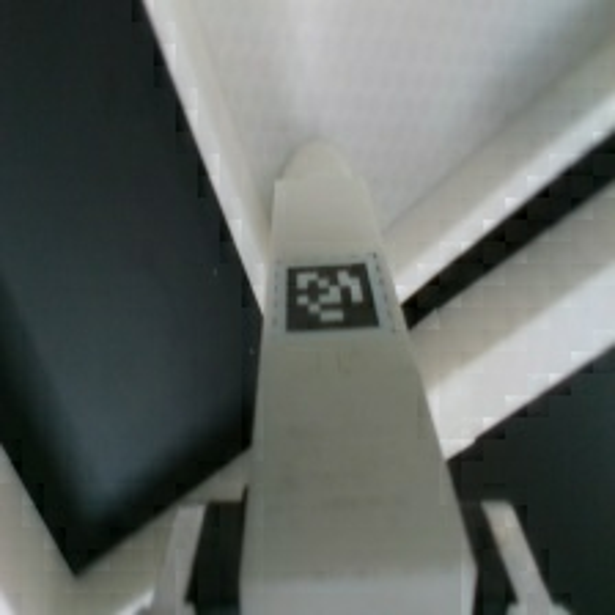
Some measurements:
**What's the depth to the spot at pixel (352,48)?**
approx. 16.7 centimeters

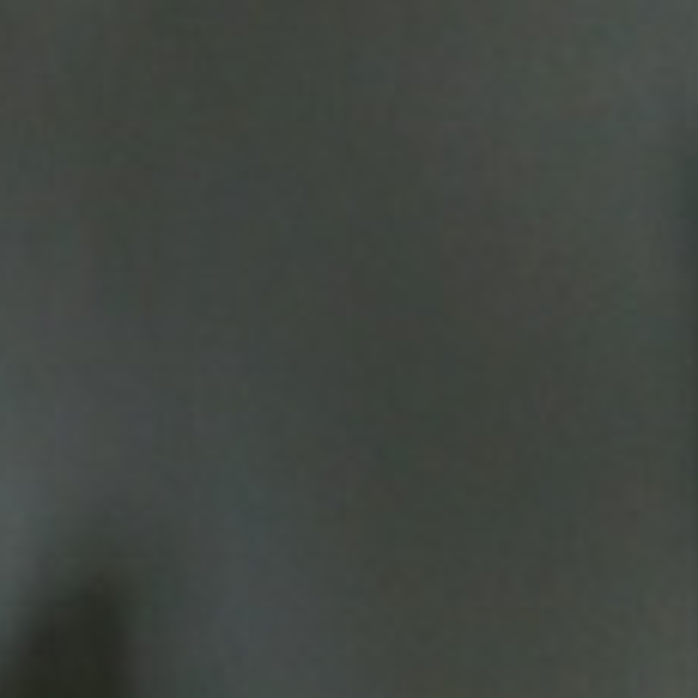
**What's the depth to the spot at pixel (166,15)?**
approx. 14.9 centimeters

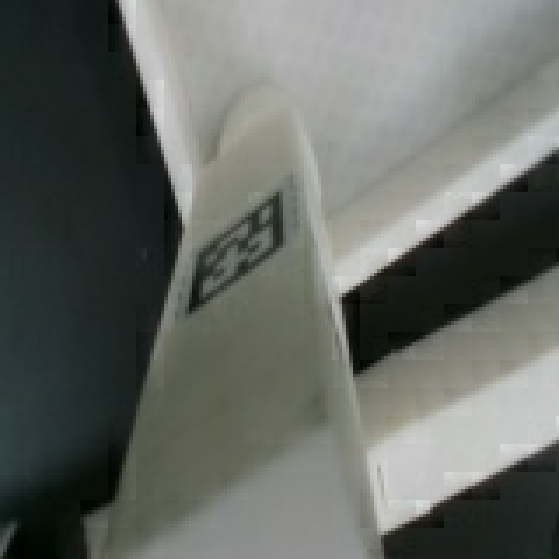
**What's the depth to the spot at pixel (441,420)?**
approx. 19.1 centimeters

